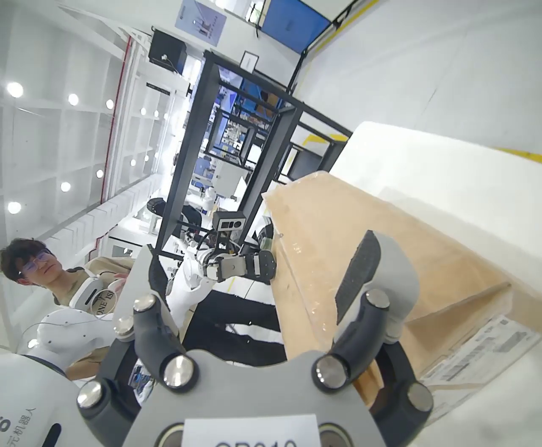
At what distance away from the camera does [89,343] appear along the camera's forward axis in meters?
0.461

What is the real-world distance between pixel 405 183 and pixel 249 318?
0.937 meters

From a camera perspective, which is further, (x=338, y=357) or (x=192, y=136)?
(x=192, y=136)

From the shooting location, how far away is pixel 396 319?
0.074 m

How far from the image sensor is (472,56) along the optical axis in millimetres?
880

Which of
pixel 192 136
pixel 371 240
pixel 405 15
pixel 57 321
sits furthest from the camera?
pixel 405 15

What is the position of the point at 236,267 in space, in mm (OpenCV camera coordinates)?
(-64, 96, 416)

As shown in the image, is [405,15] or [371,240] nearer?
[371,240]

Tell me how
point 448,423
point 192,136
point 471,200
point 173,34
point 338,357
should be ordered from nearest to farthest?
point 338,357, point 448,423, point 471,200, point 192,136, point 173,34

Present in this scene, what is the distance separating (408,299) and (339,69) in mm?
2737

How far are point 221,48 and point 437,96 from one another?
310.9cm

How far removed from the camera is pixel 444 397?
17.7cm

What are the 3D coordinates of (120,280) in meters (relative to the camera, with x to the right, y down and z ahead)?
(-0.631, 0.259, 0.861)

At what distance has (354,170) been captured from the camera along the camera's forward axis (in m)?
0.542

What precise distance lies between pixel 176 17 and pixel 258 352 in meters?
4.034

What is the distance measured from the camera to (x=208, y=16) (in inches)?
105.59

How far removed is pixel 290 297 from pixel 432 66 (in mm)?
1590

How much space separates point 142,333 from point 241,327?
1133 millimetres

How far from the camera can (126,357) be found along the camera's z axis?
0.069 metres

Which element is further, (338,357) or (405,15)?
(405,15)

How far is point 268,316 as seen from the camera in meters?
1.099

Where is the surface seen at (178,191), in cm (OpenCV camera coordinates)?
(-35.1, -11.0, 80.4)

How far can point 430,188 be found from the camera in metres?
0.330
